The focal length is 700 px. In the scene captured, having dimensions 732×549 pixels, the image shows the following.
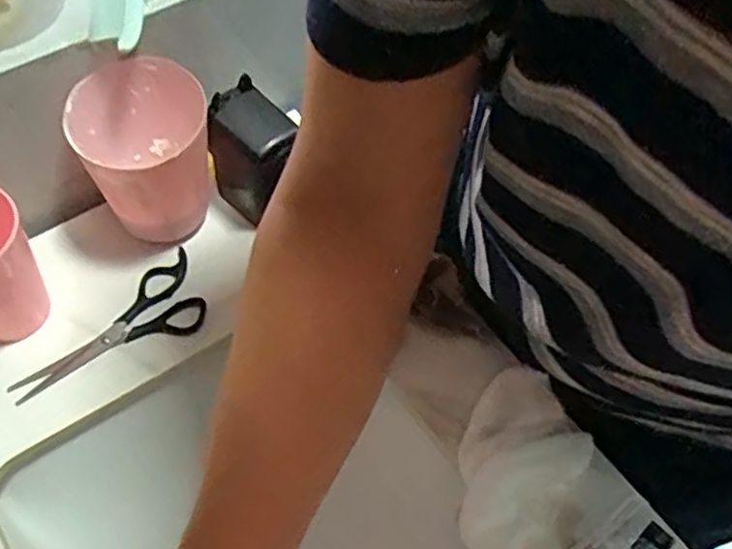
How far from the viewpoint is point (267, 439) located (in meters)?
0.36

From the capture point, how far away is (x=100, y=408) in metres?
0.53

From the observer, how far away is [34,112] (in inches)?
21.17

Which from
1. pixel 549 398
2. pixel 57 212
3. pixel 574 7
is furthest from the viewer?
pixel 57 212

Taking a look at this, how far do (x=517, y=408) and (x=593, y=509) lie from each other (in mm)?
89

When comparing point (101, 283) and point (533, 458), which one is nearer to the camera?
point (533, 458)

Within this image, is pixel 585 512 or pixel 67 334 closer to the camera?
pixel 585 512

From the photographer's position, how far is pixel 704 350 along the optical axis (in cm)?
29.6

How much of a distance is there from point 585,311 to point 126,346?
1.182ft

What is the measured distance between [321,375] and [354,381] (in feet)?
0.07

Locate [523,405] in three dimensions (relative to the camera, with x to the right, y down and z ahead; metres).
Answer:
(0.117, 0.100, 0.524)

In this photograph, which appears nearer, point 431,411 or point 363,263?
point 363,263

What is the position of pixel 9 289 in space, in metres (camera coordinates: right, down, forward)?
(-0.284, 0.012, 0.541)

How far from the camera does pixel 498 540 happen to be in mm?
472

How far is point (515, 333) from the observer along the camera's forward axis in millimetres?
569

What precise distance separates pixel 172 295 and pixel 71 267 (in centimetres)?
8.9

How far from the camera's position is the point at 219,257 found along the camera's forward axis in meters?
0.60

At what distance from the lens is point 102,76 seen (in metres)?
0.55

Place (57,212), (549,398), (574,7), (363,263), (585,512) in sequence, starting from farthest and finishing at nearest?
(57,212) → (549,398) → (585,512) → (363,263) → (574,7)

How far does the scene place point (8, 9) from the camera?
529 millimetres

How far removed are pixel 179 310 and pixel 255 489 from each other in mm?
252

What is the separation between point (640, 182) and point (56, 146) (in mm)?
458

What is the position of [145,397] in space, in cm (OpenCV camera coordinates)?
(-18.1, 10.2, 55.3)
